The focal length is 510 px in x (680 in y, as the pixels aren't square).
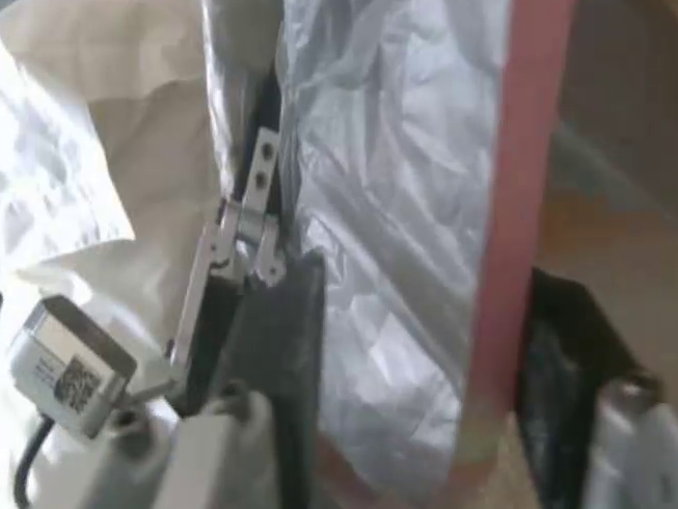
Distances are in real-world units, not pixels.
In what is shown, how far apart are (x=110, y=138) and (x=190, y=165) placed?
0.194 ft

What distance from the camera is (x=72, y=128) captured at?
313 millimetres

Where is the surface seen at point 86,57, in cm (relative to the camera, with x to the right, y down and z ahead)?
(-15.6, -9.1, 32.2)

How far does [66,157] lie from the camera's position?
12.67 inches

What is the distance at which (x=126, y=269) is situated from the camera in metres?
0.366

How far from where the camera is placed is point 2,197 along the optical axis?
345mm

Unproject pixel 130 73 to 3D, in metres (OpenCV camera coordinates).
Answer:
(-0.135, -0.088, 0.336)

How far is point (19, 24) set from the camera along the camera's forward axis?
311 millimetres

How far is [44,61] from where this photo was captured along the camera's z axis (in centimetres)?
31.0

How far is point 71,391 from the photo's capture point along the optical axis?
19.1cm

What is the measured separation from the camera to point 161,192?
371 millimetres

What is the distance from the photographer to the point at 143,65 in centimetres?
34.2

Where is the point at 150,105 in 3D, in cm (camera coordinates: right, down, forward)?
(-12.8, -7.6, 35.0)
